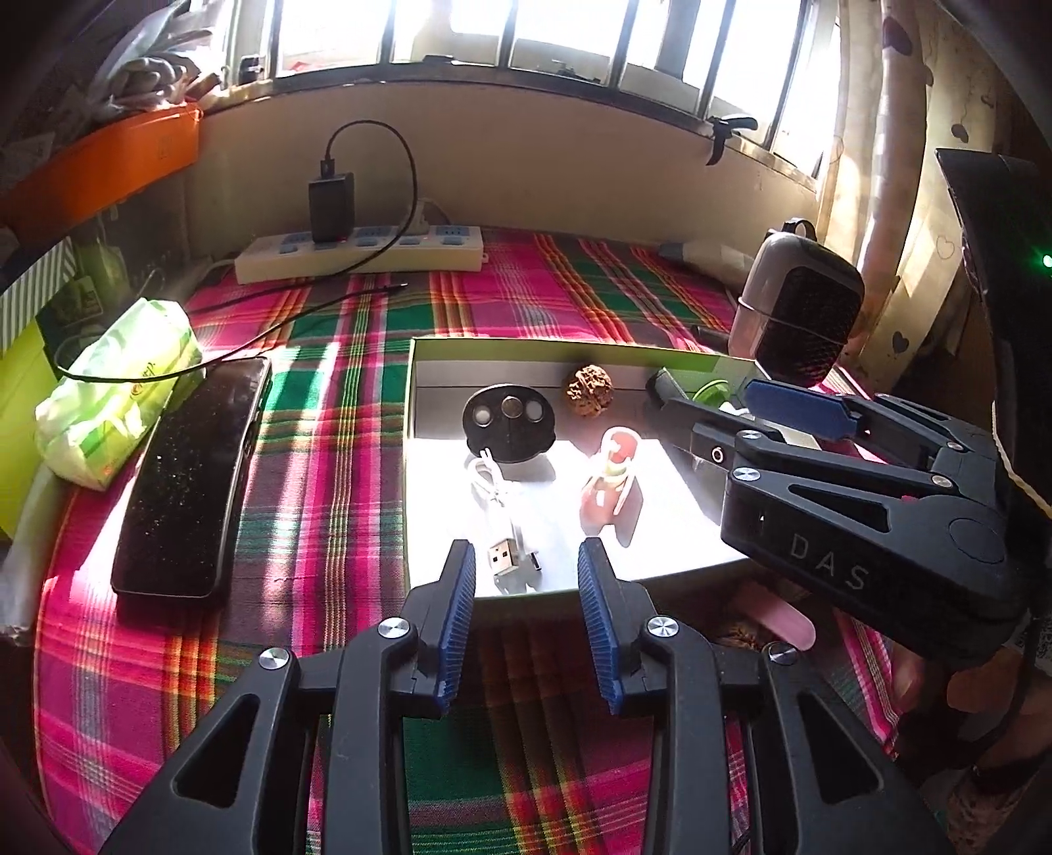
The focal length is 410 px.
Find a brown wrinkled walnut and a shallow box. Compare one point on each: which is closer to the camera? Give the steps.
Brown wrinkled walnut: at (590, 390), depth: about 22.1 cm
Shallow box: at (421, 461), depth: about 19.7 cm
Compare the depths: 19.7 < 22.1
Answer: shallow box
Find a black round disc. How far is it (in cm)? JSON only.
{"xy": [508, 421], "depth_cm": 20.3}
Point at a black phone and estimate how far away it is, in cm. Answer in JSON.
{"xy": [191, 474], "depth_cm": 15.6}
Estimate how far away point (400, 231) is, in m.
0.323
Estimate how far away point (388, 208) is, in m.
0.411
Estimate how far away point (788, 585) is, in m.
0.163
